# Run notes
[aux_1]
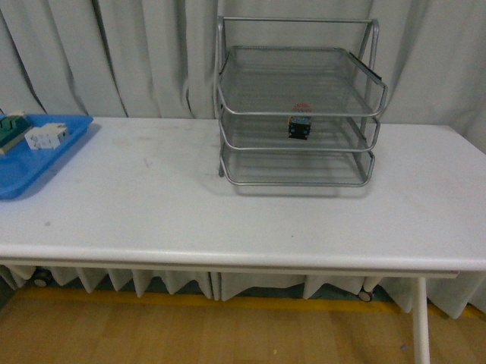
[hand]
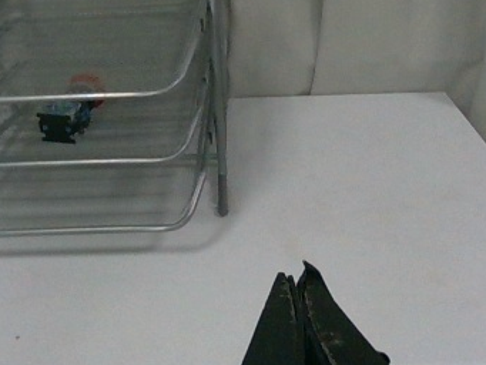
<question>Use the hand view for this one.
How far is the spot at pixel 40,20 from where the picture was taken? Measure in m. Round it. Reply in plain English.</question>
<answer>Around 0.63m.</answer>
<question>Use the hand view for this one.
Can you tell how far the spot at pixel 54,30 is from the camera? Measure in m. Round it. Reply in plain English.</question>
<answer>The camera is 0.63m from the spot at pixel 54,30.</answer>
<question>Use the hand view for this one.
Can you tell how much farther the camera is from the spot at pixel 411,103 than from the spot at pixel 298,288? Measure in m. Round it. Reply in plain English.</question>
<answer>0.68m.</answer>
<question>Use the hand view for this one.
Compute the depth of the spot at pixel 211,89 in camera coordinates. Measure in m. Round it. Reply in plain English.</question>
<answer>0.54m.</answer>
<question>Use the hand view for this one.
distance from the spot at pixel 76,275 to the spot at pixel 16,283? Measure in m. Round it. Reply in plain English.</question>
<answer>I get 0.05m.</answer>
